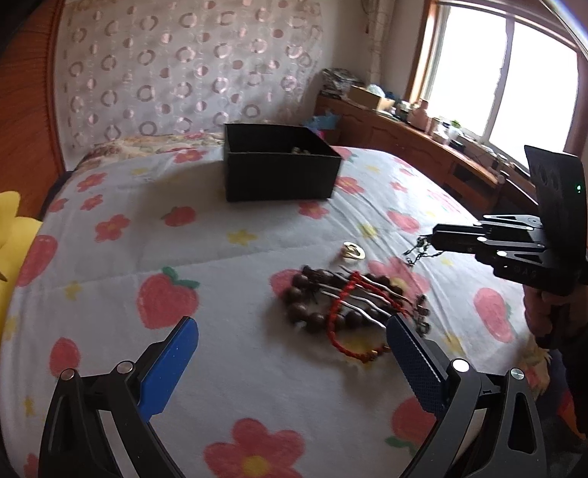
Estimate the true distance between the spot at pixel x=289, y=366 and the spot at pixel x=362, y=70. Around 2.513 m, point to point.
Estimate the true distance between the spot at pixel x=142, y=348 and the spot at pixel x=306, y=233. Around 0.173 m, point to point.
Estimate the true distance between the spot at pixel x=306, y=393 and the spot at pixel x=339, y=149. Around 0.446 m, point to point.
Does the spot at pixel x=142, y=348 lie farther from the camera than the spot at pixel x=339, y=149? Nope.
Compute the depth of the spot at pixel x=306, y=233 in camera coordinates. It's about 0.228 m away.
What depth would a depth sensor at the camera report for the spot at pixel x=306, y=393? Its depth is about 0.116 m.
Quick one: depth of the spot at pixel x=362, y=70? Depth: 1.806 m.
